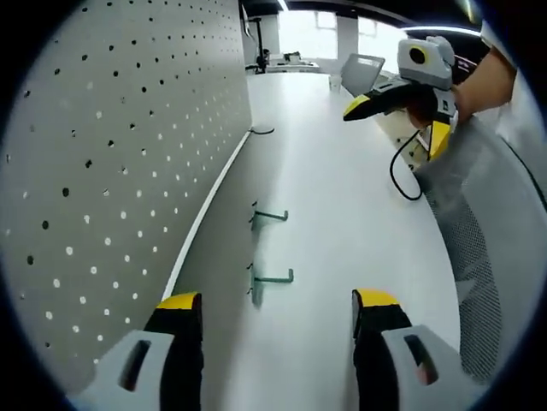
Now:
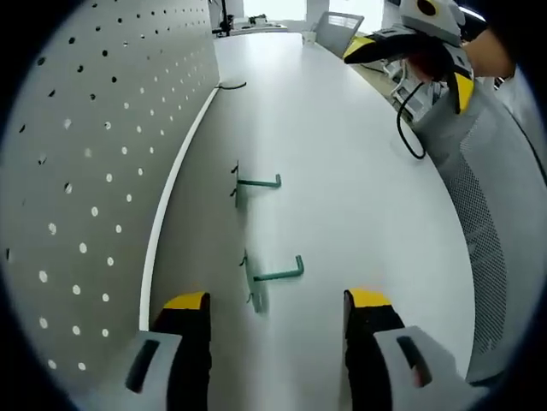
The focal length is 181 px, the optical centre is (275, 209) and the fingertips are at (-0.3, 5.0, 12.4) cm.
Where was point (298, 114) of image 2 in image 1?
[313, 161]
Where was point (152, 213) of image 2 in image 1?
[182, 236]
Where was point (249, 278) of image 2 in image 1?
[252, 278]
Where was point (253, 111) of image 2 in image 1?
[277, 156]
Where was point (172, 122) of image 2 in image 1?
[198, 157]
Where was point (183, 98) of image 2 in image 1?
[211, 135]
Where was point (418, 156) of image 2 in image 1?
[411, 197]
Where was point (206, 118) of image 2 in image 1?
[236, 161]
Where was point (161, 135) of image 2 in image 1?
[187, 166]
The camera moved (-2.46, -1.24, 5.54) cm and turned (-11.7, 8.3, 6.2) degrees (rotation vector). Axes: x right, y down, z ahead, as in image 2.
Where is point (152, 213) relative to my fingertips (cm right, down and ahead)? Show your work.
Same point in image 1: (182, 236)
Lens distortion: too large to triangulate
Estimated depth ≈ 13.7 cm
Right of the camera ≈ -11.2 cm
Down from the camera ≈ 0.4 cm
Offset = (right, down, depth) − fingertips = (-11.2, 0.4, 13.7) − (-0.3, 5.0, 12.4) = (-10.9, -4.6, 1.3) cm
Between the fingers? no
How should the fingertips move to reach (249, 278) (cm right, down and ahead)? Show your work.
Same point in image 1: (252, 278)
Lens distortion: small
With the camera's turn undone = (252, 278) rotated by (11.7, -8.3, -6.2) degrees = (232, 243)
Shift in y = 243 − 278 = -35 px
Pixels from centre = 243 − 209 = 34 px
Depth = (focal length × move down − pixels from centre × move ahead) ÷ shift = (181 × (-1.24) − 34 × 5.54) ÷ (-35) = (-224.44 − 188.36) ÷ (-35) = -412.8 ÷ (-35) = 11.8 cm
Right of the camera ≈ -1.8 cm
Down from the camera ≈ 4.8 cm
Offset = (right, down, depth) − fingertips = (-1.8, 4.8, 11.8) − (-0.3, 5.0, 12.4) = (-1.5, -0.2, -0.6) cm
Between the fingers? yes
